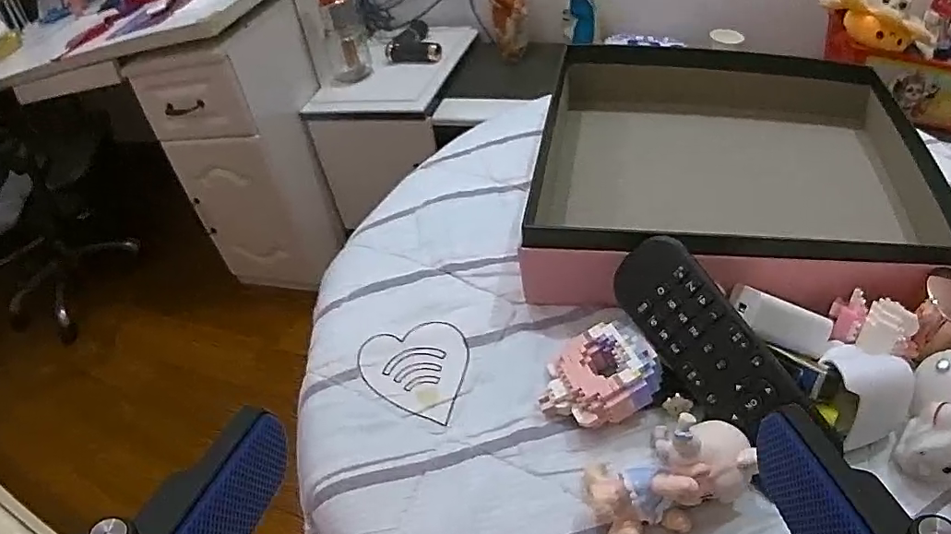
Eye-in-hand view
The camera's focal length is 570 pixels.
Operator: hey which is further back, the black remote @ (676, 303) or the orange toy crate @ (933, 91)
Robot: That would be the orange toy crate.
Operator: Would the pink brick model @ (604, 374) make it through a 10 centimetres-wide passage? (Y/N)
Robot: Y.
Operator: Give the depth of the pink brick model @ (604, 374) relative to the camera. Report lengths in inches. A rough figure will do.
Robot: Close to 11 inches.
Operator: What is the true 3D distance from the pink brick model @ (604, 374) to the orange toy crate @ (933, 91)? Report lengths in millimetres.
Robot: Looks like 1096 millimetres.
